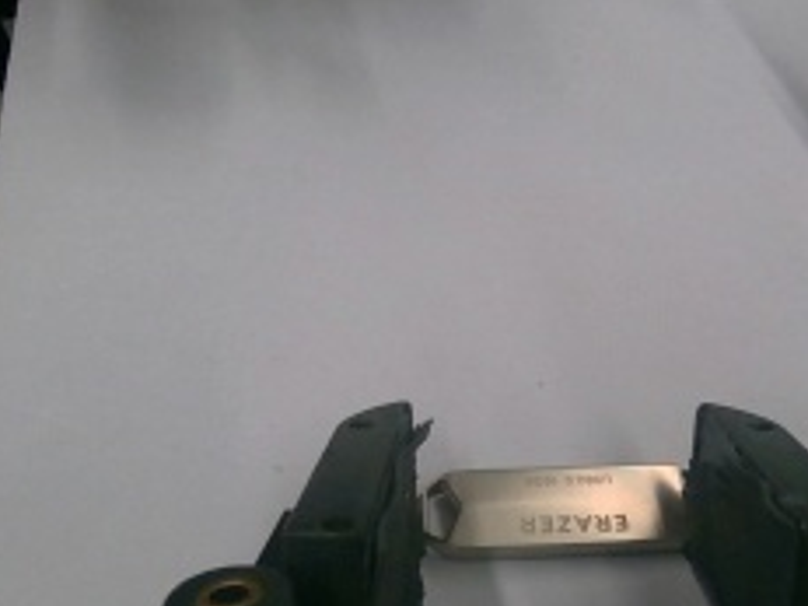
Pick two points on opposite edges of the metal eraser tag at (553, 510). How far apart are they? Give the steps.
Actual size ≈ 1.2 cm
Endpoints: (552, 466), (555, 554)
Size in pixels = √((555 - 552)² + (554 - 466)²) = 88 px
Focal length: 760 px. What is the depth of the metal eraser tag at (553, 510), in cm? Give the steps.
Distance = focal length · actual size / size in pixels = 760 · 1.2 / 88 = 10.4 cm
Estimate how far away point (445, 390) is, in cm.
12.3
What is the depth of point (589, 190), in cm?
14.8
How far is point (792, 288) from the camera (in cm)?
13.5
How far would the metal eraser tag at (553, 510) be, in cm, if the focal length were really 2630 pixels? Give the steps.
Distance = focal length · actual size / size in pixels = 2630 · 1.2 / 88 = 35.9 cm
